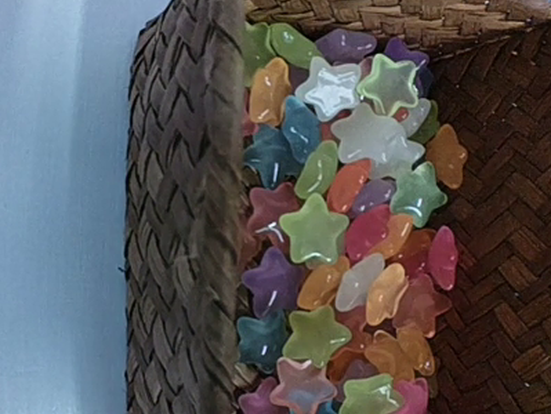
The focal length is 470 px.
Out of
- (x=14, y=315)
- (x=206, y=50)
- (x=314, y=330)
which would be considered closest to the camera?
(x=206, y=50)

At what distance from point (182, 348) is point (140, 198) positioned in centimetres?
4.6

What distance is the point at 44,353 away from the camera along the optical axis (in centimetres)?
11.8

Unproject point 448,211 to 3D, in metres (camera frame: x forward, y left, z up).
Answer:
(0.158, -0.060, -0.001)

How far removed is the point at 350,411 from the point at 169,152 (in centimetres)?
9.7

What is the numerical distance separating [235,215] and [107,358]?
0.083 meters

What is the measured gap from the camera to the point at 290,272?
136mm

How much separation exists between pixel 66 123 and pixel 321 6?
8.0 centimetres

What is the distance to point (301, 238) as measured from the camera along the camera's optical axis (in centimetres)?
13.6

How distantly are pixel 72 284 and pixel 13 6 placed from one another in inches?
3.37

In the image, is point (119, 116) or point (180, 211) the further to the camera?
point (119, 116)

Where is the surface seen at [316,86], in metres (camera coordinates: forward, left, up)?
(0.136, -0.013, 0.035)

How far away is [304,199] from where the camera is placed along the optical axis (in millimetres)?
137

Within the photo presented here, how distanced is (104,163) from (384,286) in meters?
0.092

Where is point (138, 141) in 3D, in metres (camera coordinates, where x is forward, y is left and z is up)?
(0.123, 0.037, 0.018)

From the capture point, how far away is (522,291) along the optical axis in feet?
0.435

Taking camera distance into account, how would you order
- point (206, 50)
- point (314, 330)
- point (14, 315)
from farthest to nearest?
point (314, 330)
point (14, 315)
point (206, 50)

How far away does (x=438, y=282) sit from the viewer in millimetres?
152

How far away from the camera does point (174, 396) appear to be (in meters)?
0.090

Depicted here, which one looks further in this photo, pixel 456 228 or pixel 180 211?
pixel 456 228

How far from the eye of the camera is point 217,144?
0.226 feet

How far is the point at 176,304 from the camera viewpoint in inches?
3.57

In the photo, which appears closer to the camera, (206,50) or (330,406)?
(206,50)
